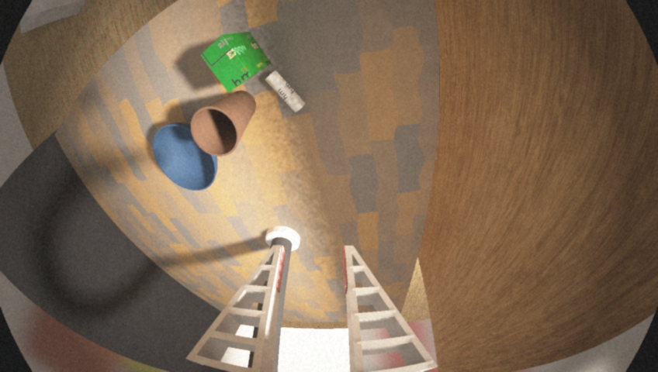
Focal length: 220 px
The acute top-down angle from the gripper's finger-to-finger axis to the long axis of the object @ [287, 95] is 52°.
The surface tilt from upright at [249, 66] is 1°.
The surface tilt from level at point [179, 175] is 66°.
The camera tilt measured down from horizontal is 49°.
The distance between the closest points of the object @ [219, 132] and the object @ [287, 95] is 3.8 centimeters.
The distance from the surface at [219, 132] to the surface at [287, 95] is 11.7 centimeters.
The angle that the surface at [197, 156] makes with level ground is 2°.
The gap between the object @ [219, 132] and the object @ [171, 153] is 3.7 centimeters.
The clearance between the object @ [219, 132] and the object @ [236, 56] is 1.8 centimeters.
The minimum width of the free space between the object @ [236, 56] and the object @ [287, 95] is 1.2 centimeters.
